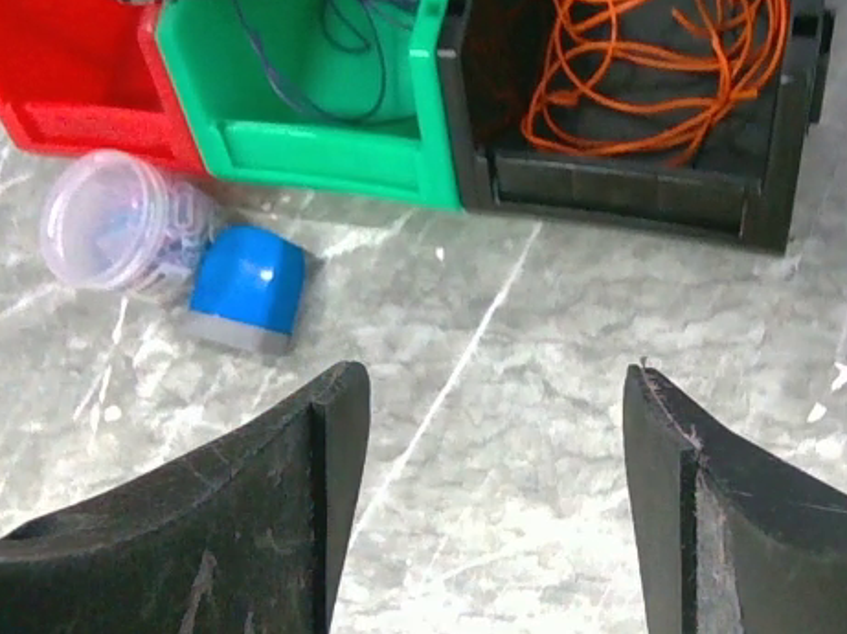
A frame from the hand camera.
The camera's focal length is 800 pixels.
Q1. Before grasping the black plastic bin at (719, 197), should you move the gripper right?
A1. yes

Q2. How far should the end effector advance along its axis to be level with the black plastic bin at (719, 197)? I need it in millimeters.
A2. 112 mm

